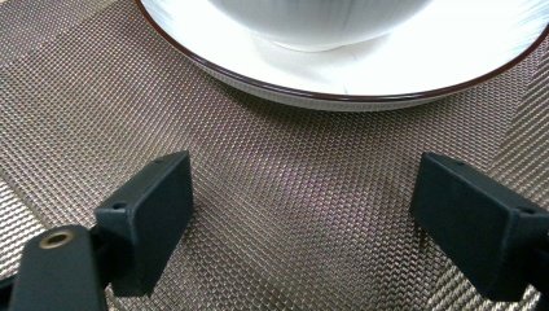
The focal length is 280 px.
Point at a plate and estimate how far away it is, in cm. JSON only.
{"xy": [337, 84], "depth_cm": 12.5}
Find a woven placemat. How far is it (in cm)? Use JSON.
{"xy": [272, 175], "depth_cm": 11.2}
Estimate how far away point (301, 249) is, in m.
0.099
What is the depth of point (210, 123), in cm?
12.3
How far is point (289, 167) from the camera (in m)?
0.113
